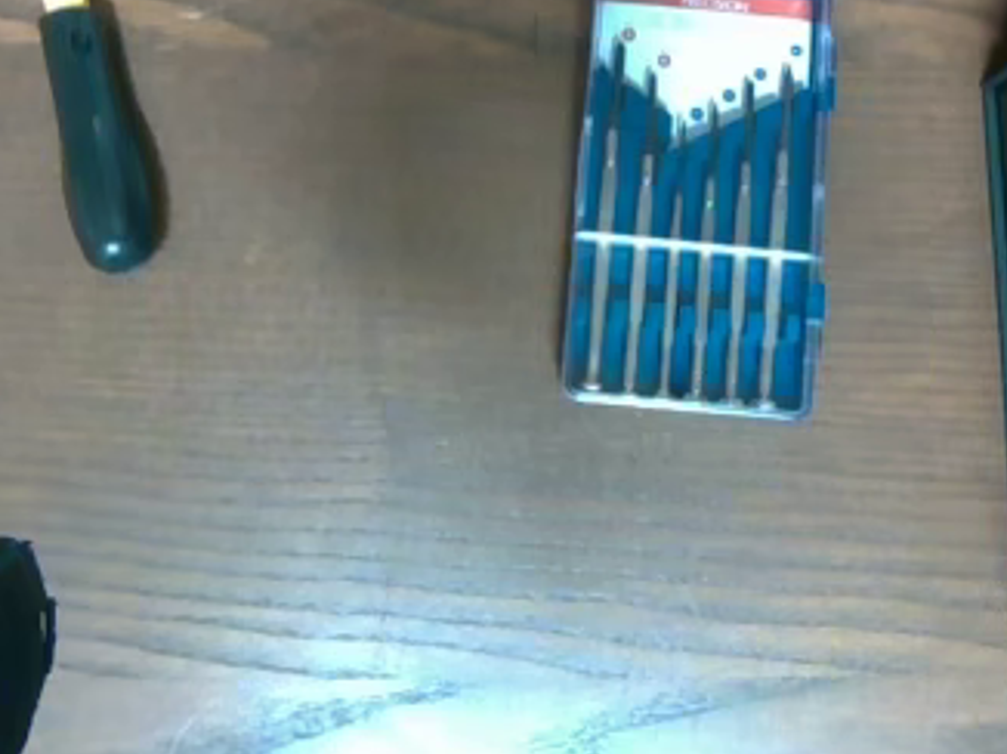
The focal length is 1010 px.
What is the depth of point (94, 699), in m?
0.273
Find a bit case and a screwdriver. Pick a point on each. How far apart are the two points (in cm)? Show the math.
Bit case: pixel (708, 97), depth ~ 29.9 cm
Screwdriver: pixel (106, 140), depth ~ 27.7 cm
Offset in the image plane ~ 17.1 cm
Depth offset = 29.9 - 27.7 = 2.2 cm
Straight-line distance = sqrt(offset in the image plane**2 + depth offset**2) = sqrt(17.1**2 + 2.2**2) = 17.2 cm
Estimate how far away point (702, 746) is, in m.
0.279
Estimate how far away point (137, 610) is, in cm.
27.7
